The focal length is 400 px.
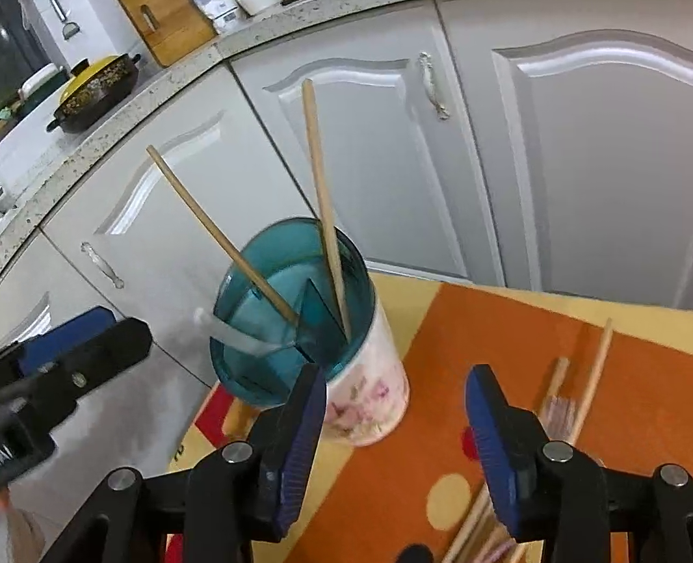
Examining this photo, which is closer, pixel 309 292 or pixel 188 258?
pixel 309 292

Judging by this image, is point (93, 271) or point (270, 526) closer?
point (270, 526)

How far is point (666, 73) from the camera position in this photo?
0.299 m

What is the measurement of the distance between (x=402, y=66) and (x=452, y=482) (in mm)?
521

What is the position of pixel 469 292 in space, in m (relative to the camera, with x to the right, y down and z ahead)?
(0.112, 0.011, 0.355)

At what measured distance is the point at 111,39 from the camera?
2.930ft

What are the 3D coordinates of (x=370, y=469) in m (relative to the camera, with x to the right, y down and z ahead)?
(0.016, 0.145, 0.285)

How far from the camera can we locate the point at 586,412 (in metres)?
0.229

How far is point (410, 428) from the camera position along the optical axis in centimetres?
29.5

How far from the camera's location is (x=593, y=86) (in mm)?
376

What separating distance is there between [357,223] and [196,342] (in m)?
0.440

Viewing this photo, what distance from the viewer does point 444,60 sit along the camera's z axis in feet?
1.533

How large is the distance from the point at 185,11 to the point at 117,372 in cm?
102.4

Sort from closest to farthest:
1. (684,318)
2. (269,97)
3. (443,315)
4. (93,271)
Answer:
(684,318), (443,315), (93,271), (269,97)

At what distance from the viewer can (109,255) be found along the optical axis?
0.599m

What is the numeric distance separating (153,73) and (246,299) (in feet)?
2.966

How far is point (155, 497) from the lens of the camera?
7.2 centimetres

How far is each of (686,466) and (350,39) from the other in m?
0.632

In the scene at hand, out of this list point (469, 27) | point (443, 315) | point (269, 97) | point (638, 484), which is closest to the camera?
point (638, 484)

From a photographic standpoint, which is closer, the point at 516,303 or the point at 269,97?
the point at 516,303

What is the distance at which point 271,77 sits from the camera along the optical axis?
66.2 centimetres

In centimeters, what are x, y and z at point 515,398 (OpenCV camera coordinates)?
(12.5, 8.9, 27.2)

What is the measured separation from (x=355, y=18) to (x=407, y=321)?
1.397ft
